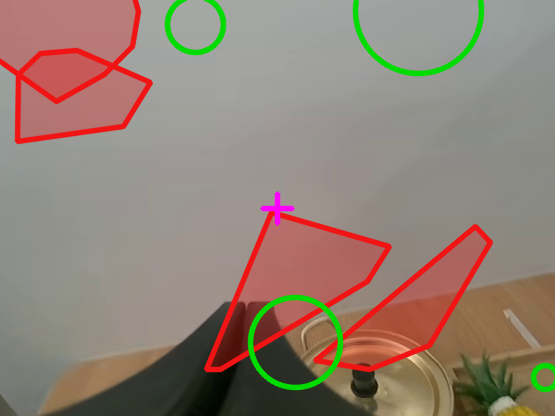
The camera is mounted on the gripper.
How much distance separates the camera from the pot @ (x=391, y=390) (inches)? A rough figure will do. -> 16 inches
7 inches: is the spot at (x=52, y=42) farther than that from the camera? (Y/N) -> Y
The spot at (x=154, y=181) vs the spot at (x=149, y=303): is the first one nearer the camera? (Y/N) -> Y
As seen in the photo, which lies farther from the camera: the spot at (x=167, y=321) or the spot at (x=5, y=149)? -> the spot at (x=167, y=321)
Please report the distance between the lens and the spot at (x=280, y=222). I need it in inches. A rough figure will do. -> 22 inches
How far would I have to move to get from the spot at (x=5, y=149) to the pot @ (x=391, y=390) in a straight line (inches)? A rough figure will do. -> 20 inches
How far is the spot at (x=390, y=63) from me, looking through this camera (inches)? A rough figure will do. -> 18 inches
